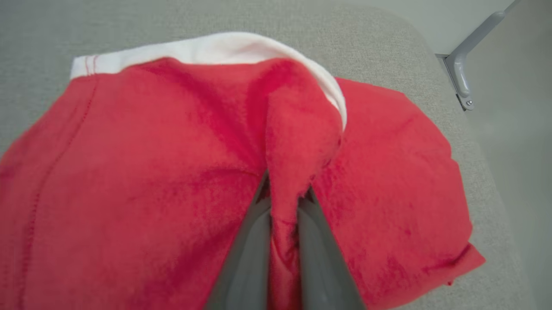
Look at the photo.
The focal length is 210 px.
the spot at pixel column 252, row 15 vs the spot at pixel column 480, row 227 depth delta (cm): 6
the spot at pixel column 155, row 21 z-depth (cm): 21
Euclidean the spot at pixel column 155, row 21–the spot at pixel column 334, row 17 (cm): 21
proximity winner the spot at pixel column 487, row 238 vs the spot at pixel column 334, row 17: spot at pixel column 487, row 238
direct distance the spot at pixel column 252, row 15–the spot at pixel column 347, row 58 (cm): 12
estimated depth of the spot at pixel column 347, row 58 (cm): 23
